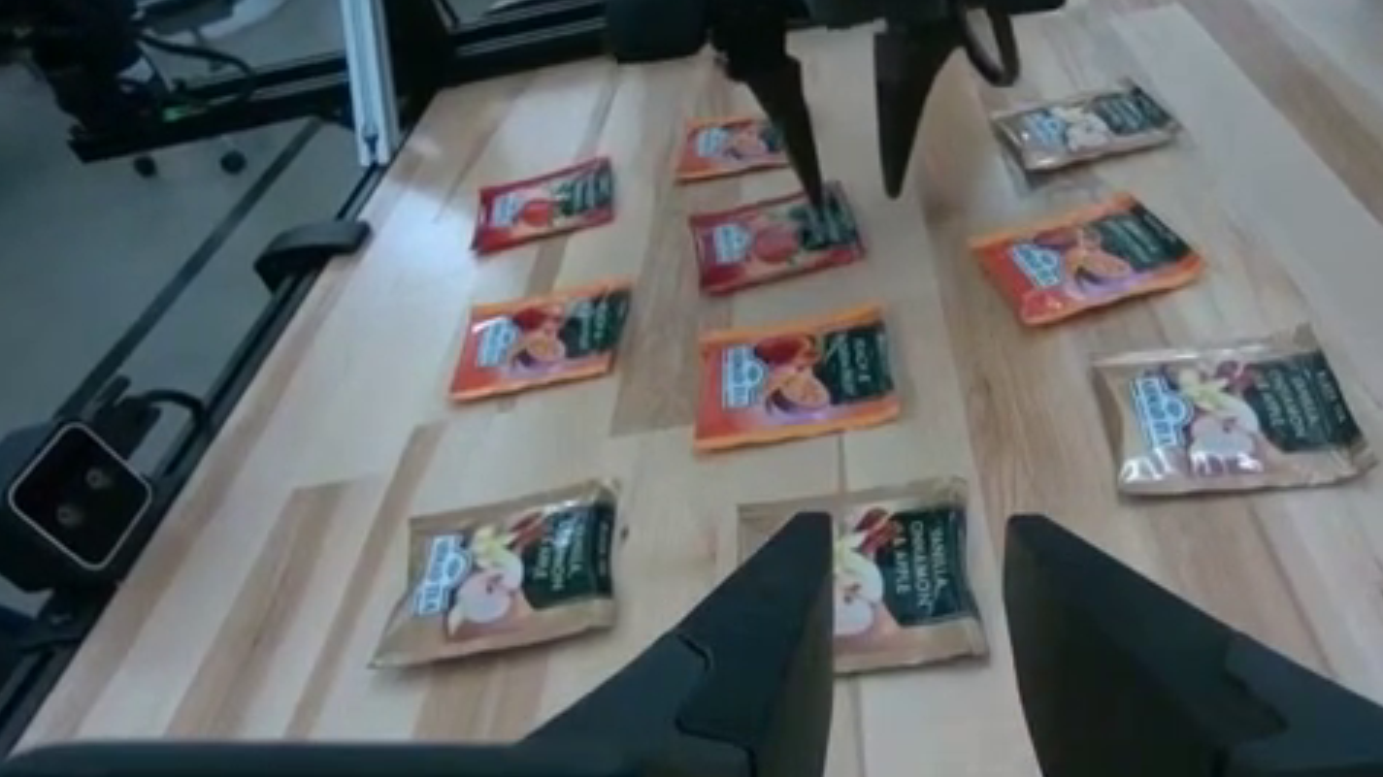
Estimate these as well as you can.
Answer false or true: the orange sachet at (799, 376) is to the right of the red strawberry sachet at (545, 205). True.
Counting the orange sachet at (799, 376) and the red strawberry sachet at (545, 205), how many lie further left in the image than the red strawberry sachet at (545, 205): none or one? None.
